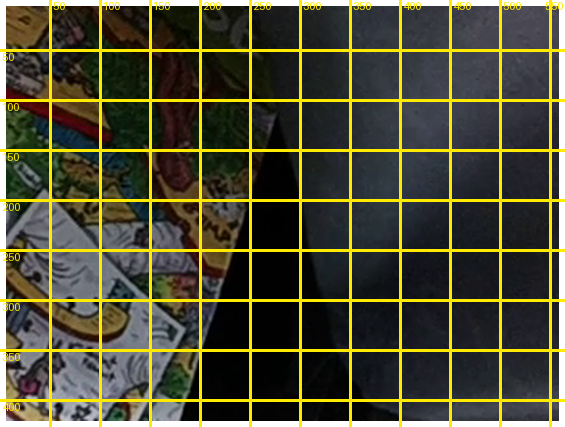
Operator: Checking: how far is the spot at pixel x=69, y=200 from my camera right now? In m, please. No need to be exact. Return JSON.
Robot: {"value_m": 0.10}
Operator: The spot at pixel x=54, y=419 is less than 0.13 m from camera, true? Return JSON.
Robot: {"value": true}
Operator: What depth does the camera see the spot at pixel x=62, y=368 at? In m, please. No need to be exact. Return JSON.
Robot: {"value_m": 0.09}
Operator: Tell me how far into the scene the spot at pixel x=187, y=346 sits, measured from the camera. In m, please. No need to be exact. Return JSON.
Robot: {"value_m": 0.12}
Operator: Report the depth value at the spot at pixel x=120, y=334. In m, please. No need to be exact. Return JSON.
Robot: {"value_m": 0.10}
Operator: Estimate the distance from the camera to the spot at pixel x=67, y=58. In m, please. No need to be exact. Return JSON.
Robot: {"value_m": 0.11}
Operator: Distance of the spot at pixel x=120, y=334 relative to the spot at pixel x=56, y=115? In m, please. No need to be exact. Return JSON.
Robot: {"value_m": 0.04}
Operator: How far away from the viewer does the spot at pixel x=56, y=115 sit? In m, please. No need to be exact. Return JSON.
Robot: {"value_m": 0.10}
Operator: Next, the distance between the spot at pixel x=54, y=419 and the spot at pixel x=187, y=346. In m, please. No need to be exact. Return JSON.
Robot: {"value_m": 0.03}
